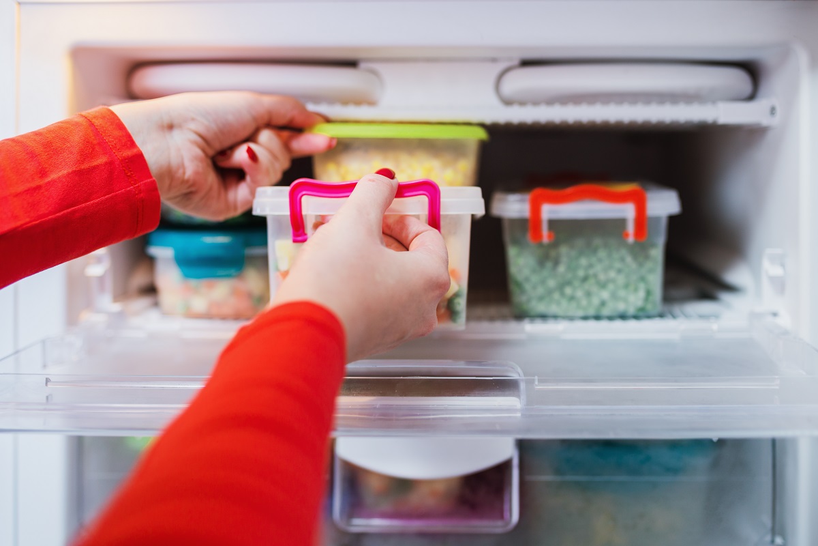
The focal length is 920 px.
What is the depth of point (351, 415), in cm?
52.7
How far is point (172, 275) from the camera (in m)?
0.738
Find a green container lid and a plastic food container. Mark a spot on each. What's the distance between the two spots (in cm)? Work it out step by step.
Green container lid: pixel (399, 131), depth ≈ 64.5 cm
Plastic food container: pixel (410, 200), depth ≈ 58.7 cm
Offset across the image ≈ 5.3 cm
Depth offset = 64.5 − 58.7 = 5.8 cm
Distance = √(offset across the image² + depth offset²) = √(5.3² + 5.8²) = 7.9 cm
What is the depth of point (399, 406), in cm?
53.4
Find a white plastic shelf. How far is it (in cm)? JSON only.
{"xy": [570, 112], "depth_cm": 67.3}
